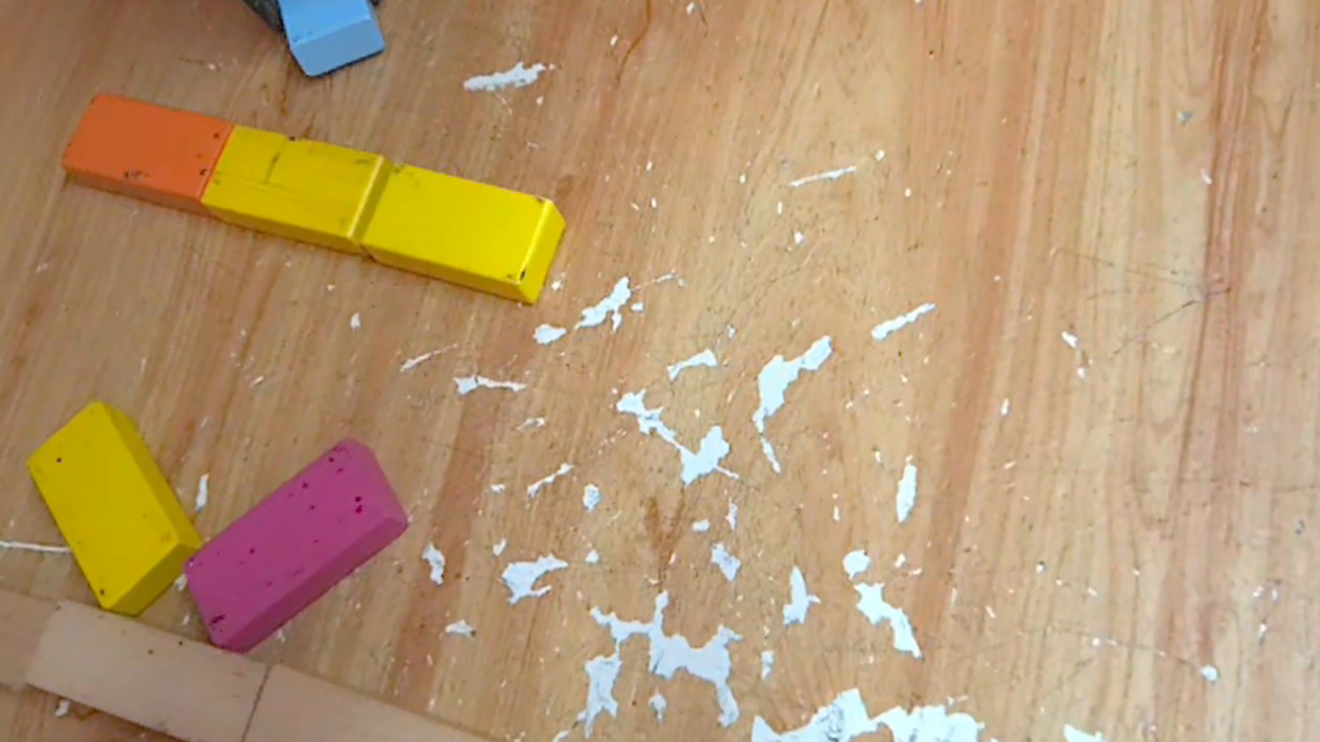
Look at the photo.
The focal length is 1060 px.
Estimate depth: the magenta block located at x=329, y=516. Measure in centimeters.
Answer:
30.6 centimeters
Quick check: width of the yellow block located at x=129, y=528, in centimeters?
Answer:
3.5 centimeters
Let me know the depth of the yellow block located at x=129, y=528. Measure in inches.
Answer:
12.5 inches
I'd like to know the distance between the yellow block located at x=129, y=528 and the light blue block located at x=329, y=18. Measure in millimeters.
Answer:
170 millimeters
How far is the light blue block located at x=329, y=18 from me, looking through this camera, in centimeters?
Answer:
35.8 centimeters
